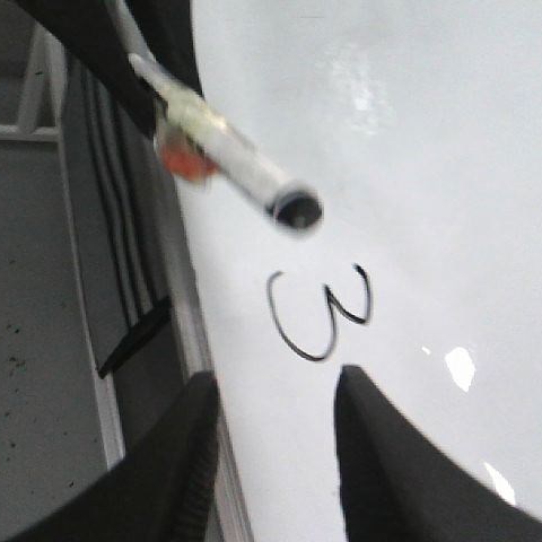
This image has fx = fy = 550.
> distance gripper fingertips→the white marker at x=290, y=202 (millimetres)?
56 mm.
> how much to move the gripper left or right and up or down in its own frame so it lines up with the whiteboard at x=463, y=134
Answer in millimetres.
105 mm right; 26 mm up.
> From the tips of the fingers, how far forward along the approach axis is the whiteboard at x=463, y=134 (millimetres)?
222 mm.
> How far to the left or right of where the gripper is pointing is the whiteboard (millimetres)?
105 mm right.
